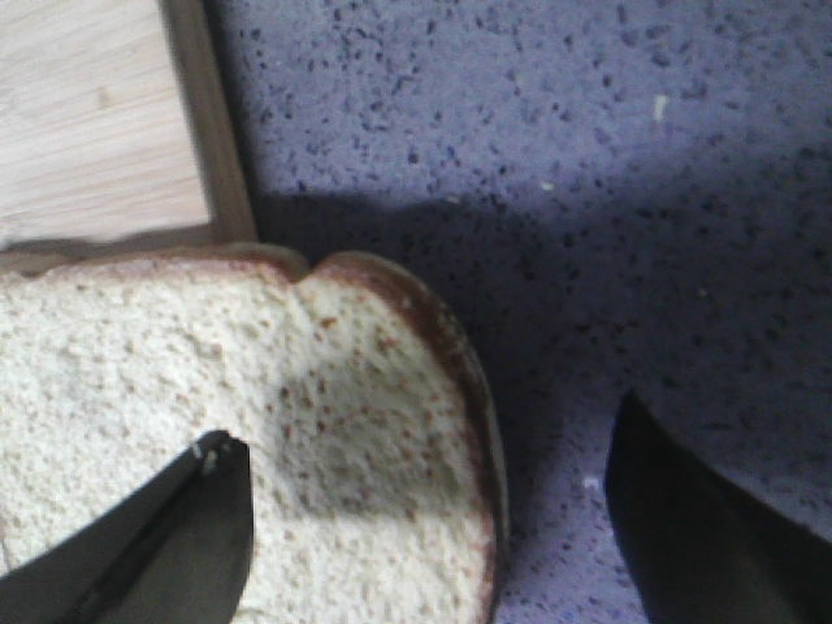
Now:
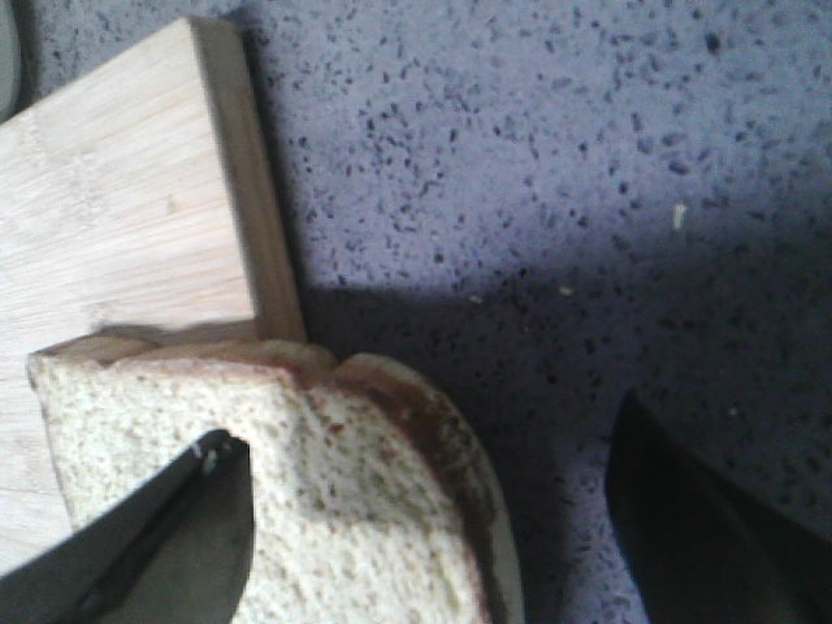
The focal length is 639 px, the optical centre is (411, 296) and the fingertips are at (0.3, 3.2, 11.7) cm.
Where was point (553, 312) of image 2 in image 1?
[532, 208]
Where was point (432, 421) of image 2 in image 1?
[429, 310]
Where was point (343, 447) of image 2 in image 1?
[335, 341]
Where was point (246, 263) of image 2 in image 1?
[199, 161]
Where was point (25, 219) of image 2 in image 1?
out of view
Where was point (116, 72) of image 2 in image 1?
out of view
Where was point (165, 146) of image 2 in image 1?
[96, 30]
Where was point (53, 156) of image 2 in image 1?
out of view
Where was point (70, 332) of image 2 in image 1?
out of view
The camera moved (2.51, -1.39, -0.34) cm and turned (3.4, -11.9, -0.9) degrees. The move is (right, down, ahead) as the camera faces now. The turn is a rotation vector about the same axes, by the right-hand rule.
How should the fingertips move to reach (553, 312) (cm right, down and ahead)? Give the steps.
In image 1: (532, 208)
Lens distortion: small
With the camera's turn undone = (532, 208) rotated by (-3.4, 11.9, 0.9) degrees = (677, 245)
Parallax in x = 677 - 553 = 124 px
Pixels from centre = 677 - 411 = 266 px
Depth = (focal length · move right - pixels from centre · move ahead) / parallax = (639 · 2.51 - 266 · (-0.34)) / 124 = (1603.89 - (-90.44)) / 124 = 1694.33 / 124 = 13.7 cm
Right of the camera = (x - centre x) · depth / focal length = (553 - 411) · 13.7 / 639 = 3.0 cm
Down from the camera = (y - centre y) · depth / focal length = (312 - 296) · 13.7 / 639 = 0.3 cm
From the fingertips = (right, down, depth) - fingertips = (3.0, 0.3, 13.7) - (0.3, 3.2, 11.7) = (2.7, -2.9, 2.0) cm
Is that point where the fingertips would close? no
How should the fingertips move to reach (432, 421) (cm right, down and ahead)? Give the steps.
In image 1: (429, 310)
Lens distortion: small
With the camera's turn undone = (429, 310) rotated by (-3.4, 11.9, 0.9) degrees = (564, 350)
Parallax in x = 564 - 432 = 132 px
Pixels from centre = 564 - 411 = 153 px
Depth = (focal length · move right - pixels from centre · move ahead) / parallax = (639 · 2.51 - 153 · (-0.34)) / 132 = (1603.89 - (-52.02)) / 132 = 1655.91 / 132 = 12.5 cm
Right of the camera = (x - centre x) · depth / focal length = (432 - 411) · 12.5 / 639 = 0.4 cm
Down from the camera = (y - centre y) · depth / focal length = (421 - 296) · 12.5 / 639 = 2.4 cm
From the fingertips = (right, down, depth) - fingertips = (0.4, 2.4, 12.5) - (0.3, 3.2, 11.7) = (0.1, -0.8, 0.8) cm
Is that point where the fingertips would close? maybe
